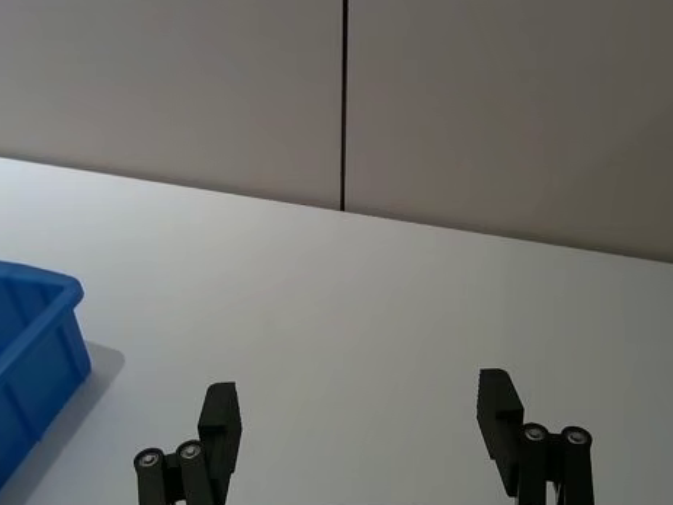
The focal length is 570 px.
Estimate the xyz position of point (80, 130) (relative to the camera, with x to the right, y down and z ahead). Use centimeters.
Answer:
(-26.8, -12.8, 59.9)

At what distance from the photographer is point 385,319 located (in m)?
0.441

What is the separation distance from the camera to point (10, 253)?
19.89 inches

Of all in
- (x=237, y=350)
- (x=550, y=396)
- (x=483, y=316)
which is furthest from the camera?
(x=483, y=316)

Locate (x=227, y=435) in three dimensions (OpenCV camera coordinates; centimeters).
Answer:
(-3.0, 5.0, 15.8)

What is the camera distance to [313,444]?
0.354 meters

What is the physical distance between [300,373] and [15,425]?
0.574 feet

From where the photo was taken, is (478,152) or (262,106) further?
(262,106)

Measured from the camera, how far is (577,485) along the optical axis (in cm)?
13.7

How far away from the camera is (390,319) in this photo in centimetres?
44.1

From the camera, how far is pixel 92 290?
46.7 cm

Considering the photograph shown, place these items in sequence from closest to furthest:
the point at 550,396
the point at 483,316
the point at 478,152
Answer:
the point at 550,396, the point at 483,316, the point at 478,152

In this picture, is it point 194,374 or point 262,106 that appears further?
point 262,106

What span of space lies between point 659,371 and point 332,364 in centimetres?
23.0

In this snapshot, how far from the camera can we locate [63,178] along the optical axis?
596 mm

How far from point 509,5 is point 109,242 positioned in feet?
1.268

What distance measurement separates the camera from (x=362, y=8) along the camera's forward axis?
1.464 ft

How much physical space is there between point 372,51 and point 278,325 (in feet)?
0.764

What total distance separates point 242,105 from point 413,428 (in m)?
0.328

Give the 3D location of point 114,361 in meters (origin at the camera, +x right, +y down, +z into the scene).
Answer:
(-0.157, 0.077, 0.405)

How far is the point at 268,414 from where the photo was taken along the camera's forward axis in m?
0.372

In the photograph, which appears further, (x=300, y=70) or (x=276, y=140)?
(x=276, y=140)

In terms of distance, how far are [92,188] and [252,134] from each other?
17.8cm
